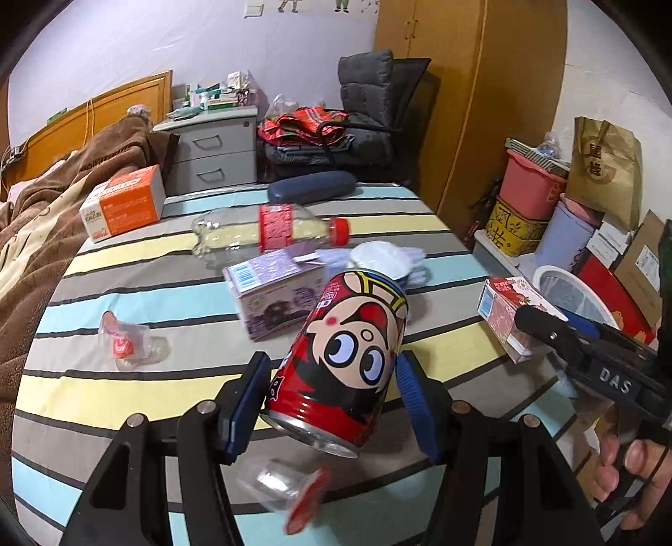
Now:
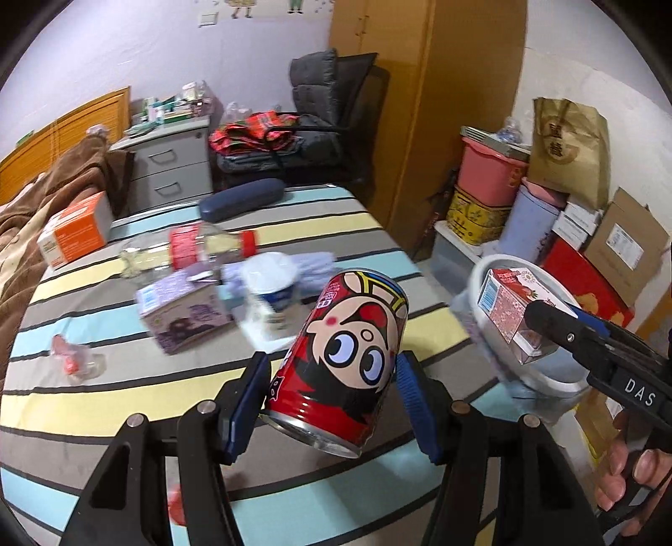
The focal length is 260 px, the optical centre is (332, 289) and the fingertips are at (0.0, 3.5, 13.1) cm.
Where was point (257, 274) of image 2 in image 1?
[373, 261]
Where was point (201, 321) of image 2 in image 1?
[301, 306]
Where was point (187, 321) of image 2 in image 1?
[286, 305]
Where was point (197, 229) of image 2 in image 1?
[288, 210]
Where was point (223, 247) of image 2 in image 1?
[309, 232]
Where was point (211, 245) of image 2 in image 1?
[297, 229]
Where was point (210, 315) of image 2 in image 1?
[311, 300]
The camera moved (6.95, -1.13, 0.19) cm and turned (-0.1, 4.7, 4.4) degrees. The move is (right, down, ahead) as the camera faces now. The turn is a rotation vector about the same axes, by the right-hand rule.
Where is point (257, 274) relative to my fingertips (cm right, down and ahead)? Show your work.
Match in image 1: (373, 261)
Lens distortion: small
Without the rotation = (373, 261) rotated by (0.1, -4.7, -4.4) degrees = (349, 259)
Disparity in x = 349 - 257 = 92 px
Pixels from centre = 349 - 332 = 17 px
Depth = (focal length * move right - pixels from centre * move ahead) / disparity = (260 * 6.95 - 17 * 0.19) / 92 = (1807 - 3.23) / 92 = 1803.77 / 92 = 19.6 cm
Right of the camera: about -5.9 cm
Down from the camera: about -1.2 cm
Offset = (right, down, depth) - fingertips = (-5.9, -1.2, 19.6) - (0.0, 3.5, 13.1) = (-5.9, -4.7, 6.5) cm
Would the fingertips close on that exact spot? no
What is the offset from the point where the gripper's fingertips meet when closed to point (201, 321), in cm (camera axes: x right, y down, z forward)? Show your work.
Match in image 1: (301, 306)
Lens distortion: too large to triangulate
Estimated depth: about 19.9 cm
Right of the camera: about -11.0 cm
Down from the camera: about 2.7 cm
Offset = (right, down, depth) - fingertips = (-11.0, 2.7, 19.9) - (0.0, 3.5, 13.1) = (-11.0, -0.8, 6.8) cm
Would the fingertips close on that exact spot? no
